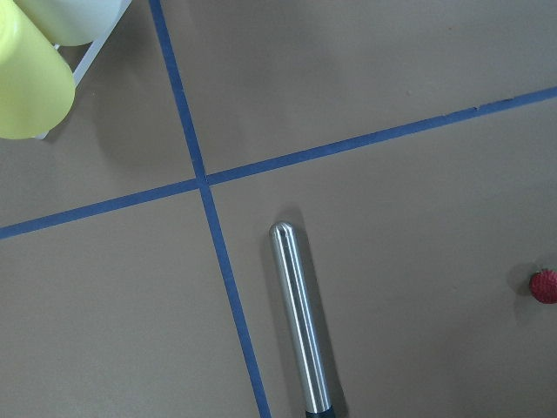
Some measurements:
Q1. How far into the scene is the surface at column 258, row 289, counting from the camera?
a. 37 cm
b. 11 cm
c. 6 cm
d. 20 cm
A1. a

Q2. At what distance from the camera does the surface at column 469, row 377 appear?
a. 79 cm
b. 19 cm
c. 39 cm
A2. c

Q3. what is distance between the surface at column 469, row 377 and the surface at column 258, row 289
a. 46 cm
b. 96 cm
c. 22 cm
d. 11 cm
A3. c

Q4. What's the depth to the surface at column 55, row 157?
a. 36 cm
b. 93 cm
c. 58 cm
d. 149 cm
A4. a

